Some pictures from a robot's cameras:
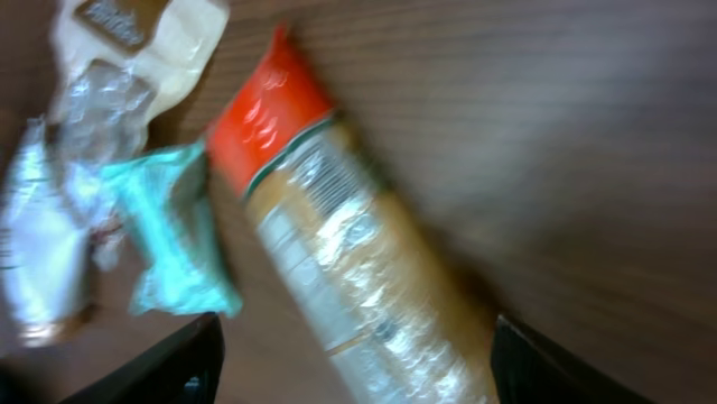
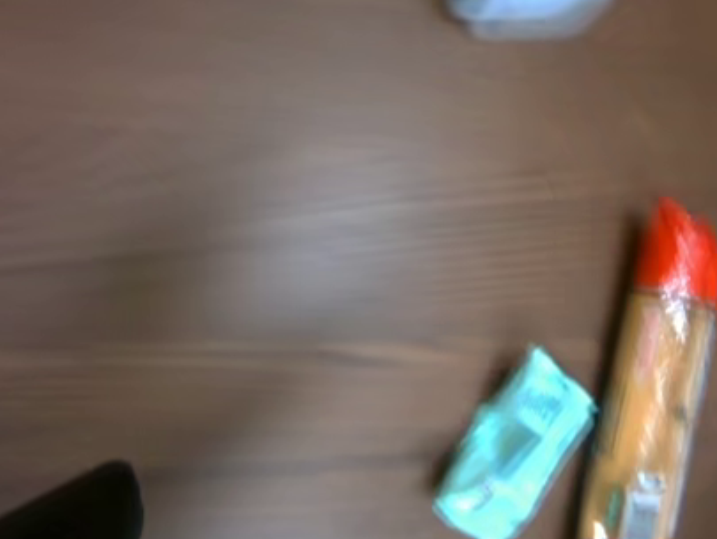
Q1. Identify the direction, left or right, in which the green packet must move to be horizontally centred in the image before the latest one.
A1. right

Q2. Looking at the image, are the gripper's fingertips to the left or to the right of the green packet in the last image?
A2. left

